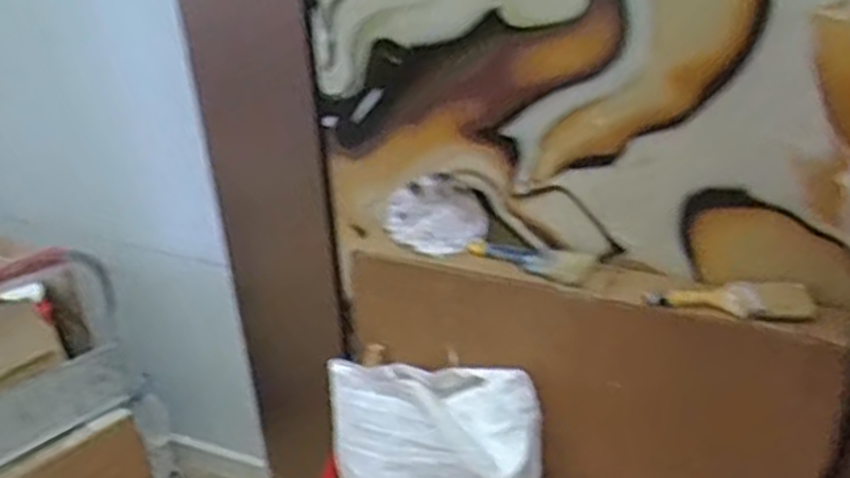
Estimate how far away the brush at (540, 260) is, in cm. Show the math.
Edge pixels: (468, 250), (596, 268)
Physical size across the view ≈ 21.9 cm
Apparent size = √((596 - 468)² + (268 - 250)²) = 129 px
Focal length ≈ 840 px
Depth = focal length · physical size / apparent size = 840 · 21.9 / 129 = 142.6 cm
